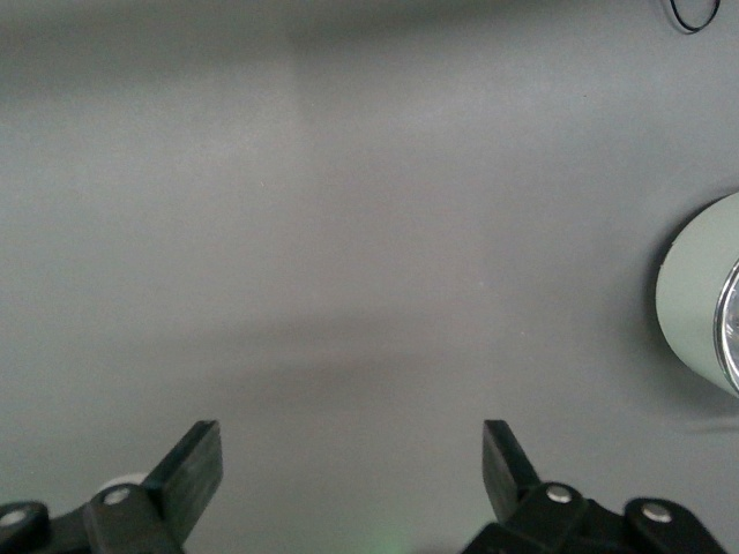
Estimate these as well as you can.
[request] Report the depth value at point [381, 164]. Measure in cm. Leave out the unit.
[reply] 55.4
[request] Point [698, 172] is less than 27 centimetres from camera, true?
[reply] no
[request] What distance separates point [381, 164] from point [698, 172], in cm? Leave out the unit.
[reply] 37.4
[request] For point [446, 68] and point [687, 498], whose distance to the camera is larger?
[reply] point [687, 498]
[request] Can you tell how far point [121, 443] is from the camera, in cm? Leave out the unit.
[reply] 67.9
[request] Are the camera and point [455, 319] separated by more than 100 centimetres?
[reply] no
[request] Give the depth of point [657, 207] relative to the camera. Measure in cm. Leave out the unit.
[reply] 53.4
